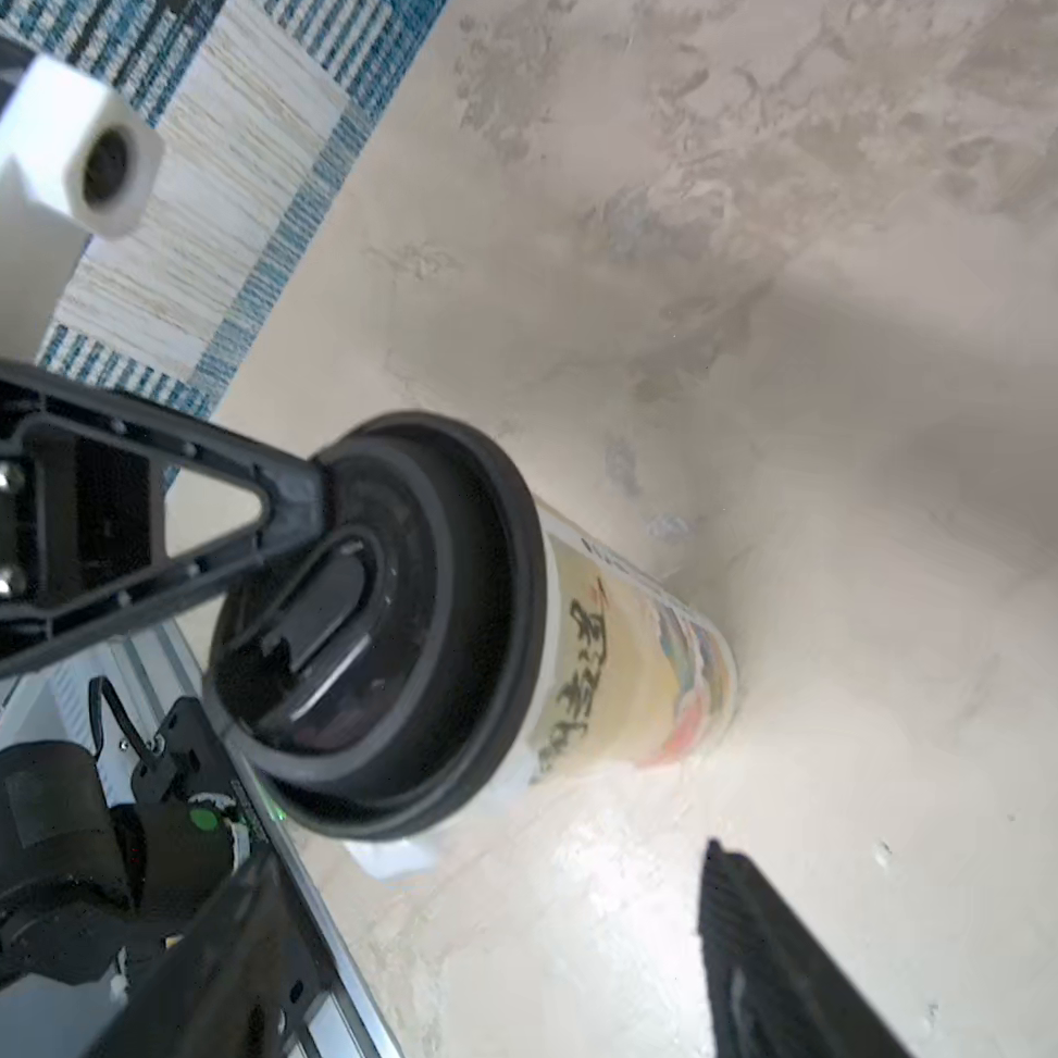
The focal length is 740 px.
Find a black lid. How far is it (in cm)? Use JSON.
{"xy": [372, 655], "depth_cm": 15.1}
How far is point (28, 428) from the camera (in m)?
0.164
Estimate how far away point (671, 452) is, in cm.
33.5
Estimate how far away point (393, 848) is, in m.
0.163
